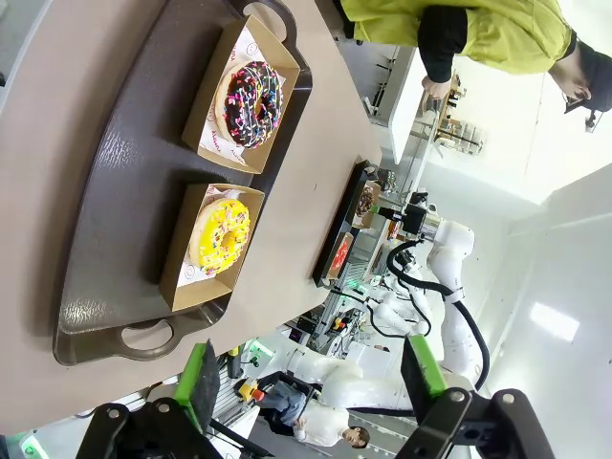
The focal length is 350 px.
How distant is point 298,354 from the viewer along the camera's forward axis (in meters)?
1.13

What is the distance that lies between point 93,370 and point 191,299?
14.6 cm

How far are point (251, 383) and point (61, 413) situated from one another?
1020 millimetres

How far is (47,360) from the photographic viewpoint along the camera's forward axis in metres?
0.24

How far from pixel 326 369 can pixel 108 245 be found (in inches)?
38.13

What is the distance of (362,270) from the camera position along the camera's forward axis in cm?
286.5

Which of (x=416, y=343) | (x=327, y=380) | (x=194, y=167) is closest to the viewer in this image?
(x=416, y=343)

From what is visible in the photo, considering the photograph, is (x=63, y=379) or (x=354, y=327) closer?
(x=63, y=379)

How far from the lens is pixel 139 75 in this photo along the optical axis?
9.45 inches

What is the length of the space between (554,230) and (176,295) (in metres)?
4.35

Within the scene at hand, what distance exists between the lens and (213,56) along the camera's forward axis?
301 mm

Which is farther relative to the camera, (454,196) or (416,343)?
(454,196)

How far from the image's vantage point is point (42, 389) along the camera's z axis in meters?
0.24

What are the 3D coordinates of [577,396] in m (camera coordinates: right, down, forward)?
(1.931, 1.153, 1.713)

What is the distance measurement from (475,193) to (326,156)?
450.7 cm

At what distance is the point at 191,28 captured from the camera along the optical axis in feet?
0.87

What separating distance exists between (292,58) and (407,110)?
1.26 m

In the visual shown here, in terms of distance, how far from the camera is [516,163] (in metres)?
4.25

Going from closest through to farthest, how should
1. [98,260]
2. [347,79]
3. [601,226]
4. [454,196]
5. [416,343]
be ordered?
[416,343] < [98,260] < [347,79] < [601,226] < [454,196]

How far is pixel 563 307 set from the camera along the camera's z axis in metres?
2.55

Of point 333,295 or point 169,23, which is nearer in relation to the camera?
point 169,23

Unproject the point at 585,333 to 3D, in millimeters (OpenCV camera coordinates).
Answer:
(2190, 774, 1991)

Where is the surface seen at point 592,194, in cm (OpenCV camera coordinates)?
(293.3, -40.6, 265.7)
